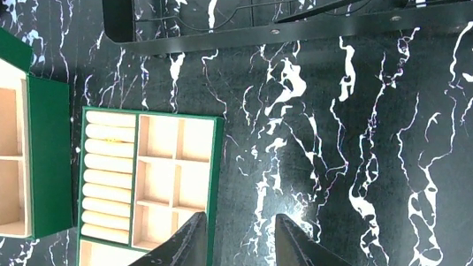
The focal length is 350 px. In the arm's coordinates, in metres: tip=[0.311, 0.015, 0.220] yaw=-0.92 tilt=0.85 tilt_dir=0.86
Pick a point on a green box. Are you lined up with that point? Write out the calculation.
Green box: at (150, 163)
Going straight down, the gripper lands at: (289, 185)
Gap right in the picture ≈ -0.149 m
Gap up in the picture ≈ 0.022 m
Picture right, in the arm's axes = (cos(yaw), sin(yaw)) = (cos(-0.92), sin(-0.92)) = (0.606, -0.796)
Picture up, in the arm's axes = (-sin(yaw), cos(yaw)) = (0.796, 0.606)
Move = gap right × picture right + gap up × picture up = -0.149 × (0.606, -0.796) + 0.022 × (0.796, 0.606) = (-0.073, 0.132) m
New position = tip + move = (0.311, 0.015) + (-0.073, 0.132) = (0.238, 0.147) m
Length of the move = √((-0.073)² + 0.132²) = 0.151 m
Lined up (within 0.02 m)? 0.151 ≥ 0.02, so no
